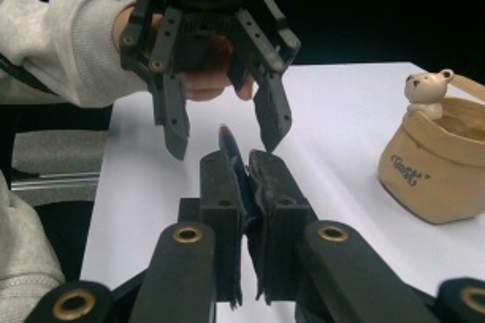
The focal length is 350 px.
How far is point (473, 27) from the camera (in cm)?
116.1
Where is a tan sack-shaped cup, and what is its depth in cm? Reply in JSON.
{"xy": [457, 144], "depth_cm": 23.2}
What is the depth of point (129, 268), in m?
0.227
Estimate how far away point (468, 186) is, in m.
0.244
